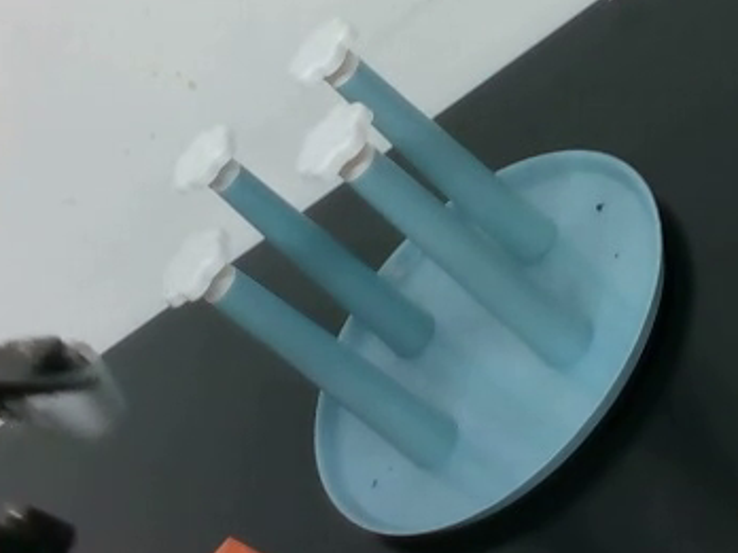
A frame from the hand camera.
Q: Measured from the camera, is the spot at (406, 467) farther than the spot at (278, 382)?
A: No.
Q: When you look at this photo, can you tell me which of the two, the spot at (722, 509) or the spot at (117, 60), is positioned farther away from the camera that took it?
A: spot at (117, 60)
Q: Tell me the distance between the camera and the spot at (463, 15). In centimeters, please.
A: 55.3
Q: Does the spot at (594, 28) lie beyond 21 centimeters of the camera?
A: Yes.
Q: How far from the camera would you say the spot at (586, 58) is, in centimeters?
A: 50.9
